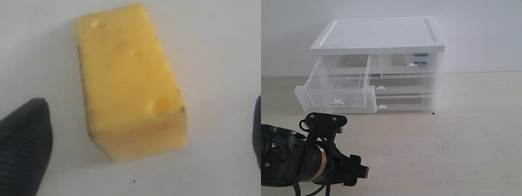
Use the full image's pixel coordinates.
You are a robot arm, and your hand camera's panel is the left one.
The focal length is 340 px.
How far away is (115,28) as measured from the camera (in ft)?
0.47

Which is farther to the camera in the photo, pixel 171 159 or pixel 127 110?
pixel 171 159

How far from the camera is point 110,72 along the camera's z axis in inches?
5.02

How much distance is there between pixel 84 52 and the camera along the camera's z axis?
5.47 inches

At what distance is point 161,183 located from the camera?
156mm

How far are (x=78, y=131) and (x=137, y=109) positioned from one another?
0.06 metres

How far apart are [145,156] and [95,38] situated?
5.7cm

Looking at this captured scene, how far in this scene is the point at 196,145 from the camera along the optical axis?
15.6cm

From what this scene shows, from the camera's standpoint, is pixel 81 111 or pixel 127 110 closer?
pixel 127 110

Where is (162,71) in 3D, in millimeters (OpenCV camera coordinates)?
(11, -10, 122)

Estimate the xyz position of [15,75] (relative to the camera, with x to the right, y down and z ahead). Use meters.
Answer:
(-0.054, -0.011, 0.165)

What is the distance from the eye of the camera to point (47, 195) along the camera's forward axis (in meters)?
0.16

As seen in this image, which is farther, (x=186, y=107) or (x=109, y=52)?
(x=186, y=107)

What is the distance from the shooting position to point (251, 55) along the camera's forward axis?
0.513 ft

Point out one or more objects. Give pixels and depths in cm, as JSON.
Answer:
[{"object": "yellow sponge", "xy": [131, 83], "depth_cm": 12.1}]

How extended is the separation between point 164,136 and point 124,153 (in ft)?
0.07

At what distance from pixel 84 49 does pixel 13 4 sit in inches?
2.12

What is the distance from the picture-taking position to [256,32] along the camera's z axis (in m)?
0.16
